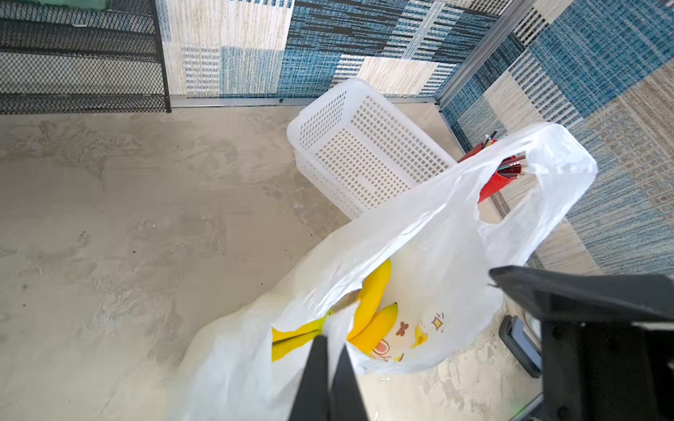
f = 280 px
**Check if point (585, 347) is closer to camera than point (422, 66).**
Yes.

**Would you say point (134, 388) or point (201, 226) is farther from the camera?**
That's point (201, 226).

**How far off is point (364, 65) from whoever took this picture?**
Point (364, 65) sits about 27.3 inches away.

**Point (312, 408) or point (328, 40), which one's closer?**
The nearer one is point (312, 408).

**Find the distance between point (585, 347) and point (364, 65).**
26.6 inches

